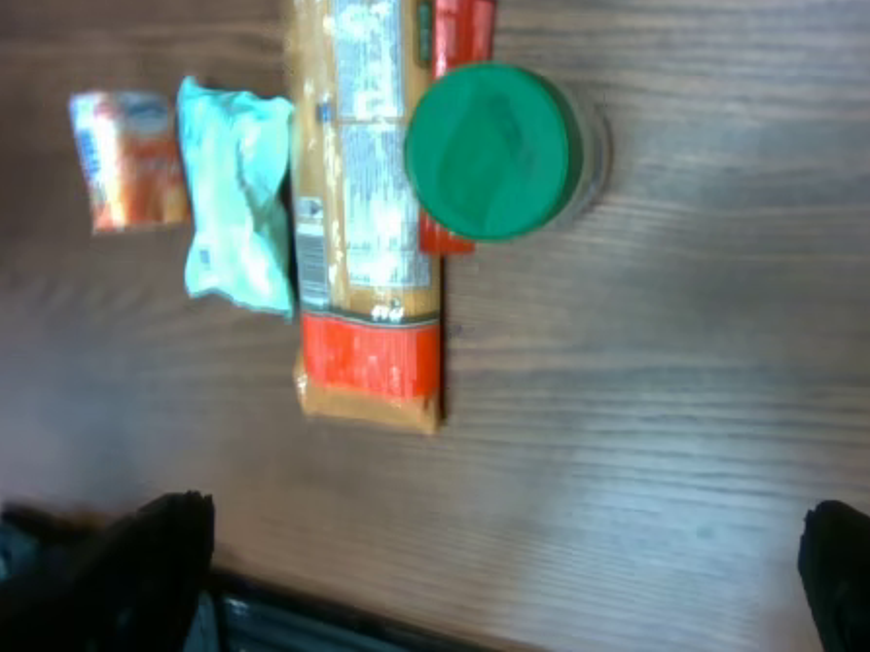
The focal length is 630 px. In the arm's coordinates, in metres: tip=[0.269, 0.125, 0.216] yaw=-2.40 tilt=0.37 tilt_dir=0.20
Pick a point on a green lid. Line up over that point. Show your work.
Green lid: pixel (495, 144)
Going straight down, the gripper lands at: (657, 267)
Gap right in the image ≈ -0.053 m
Gap up in the image ≈ 0.057 m
Image right, in the arm's axes = (cos(yaw), sin(yaw)) = (cos(-2.40), sin(-2.40)) = (-0.737, -0.675)
Image up, in the arm's axes = (-sin(yaw), cos(yaw)) = (0.675, -0.737)
Move = gap right × image right + gap up × image up = -0.053 × (-0.737, -0.675) + 0.057 × (0.675, -0.737) = (0.078, -0.006) m
Target = tip + move = (0.269, 0.125) + (0.078, -0.006) = (0.347, 0.119) m
Length of the move = √(0.078² + (-0.006)²) = 0.078 m
Lined up before moving (within 0.02 m)? 0.078 ≥ 0.02, so no
